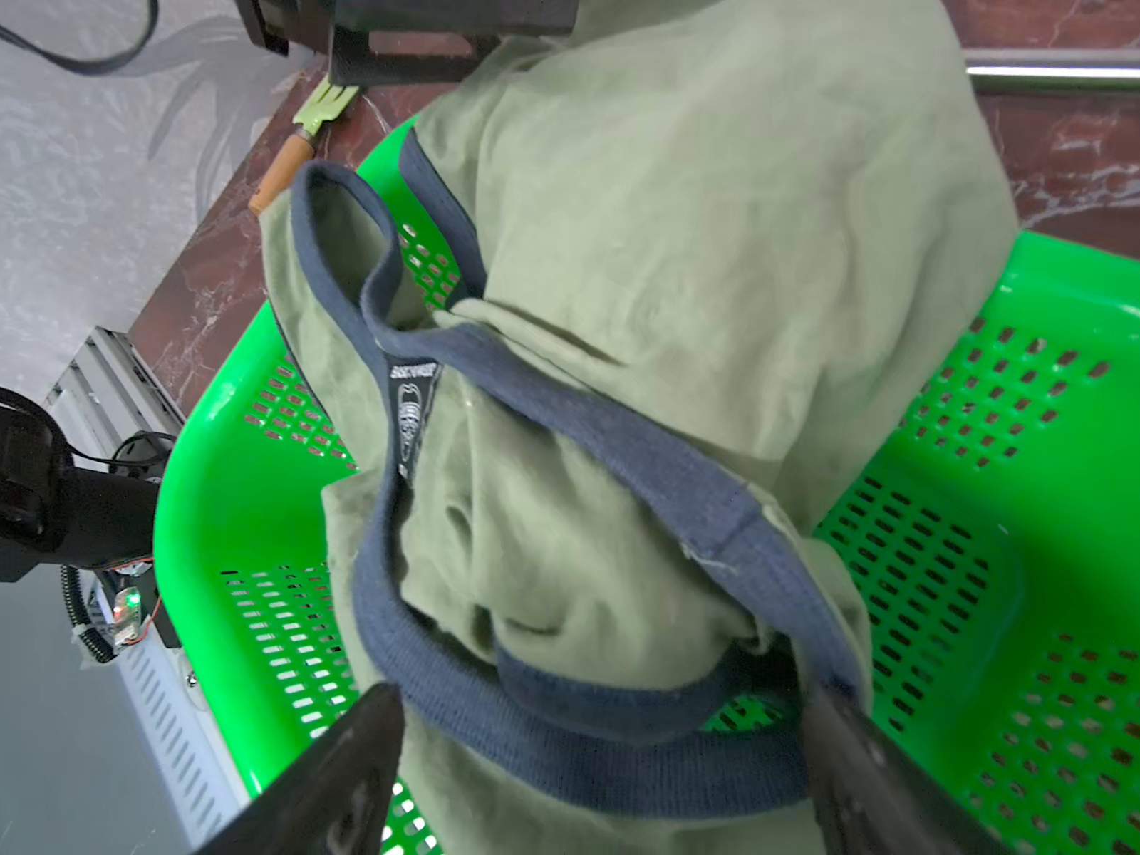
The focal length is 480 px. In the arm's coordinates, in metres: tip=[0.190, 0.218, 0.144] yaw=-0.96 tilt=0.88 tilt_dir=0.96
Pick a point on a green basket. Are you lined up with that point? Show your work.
Green basket: at (1053, 532)
Where the gripper would land if lowered straight down: (718, 659)
Gap right in the picture: about 0.121 m
Gap up in the picture: about 0.042 m
Picture right, in the arm's axes = (cos(yaw), sin(yaw)) = (cos(-0.96), sin(-0.96)) = (0.574, -0.819)
Picture up, in the arm's axes = (-sin(yaw), cos(yaw)) = (0.819, 0.574)
Move = gap right * picture right + gap up * picture up = 0.121 * (0.574, -0.819) + 0.042 * (0.819, 0.574) = (0.104, -0.075) m
New position = tip + move = (0.190, 0.218) + (0.104, -0.075) = (0.294, 0.143) m
Distance to move = sqrt(0.104^2 + (-0.075)^2) = 0.128 m
Lined up (within 0.02 m)? 0.128 >= 0.02, so no
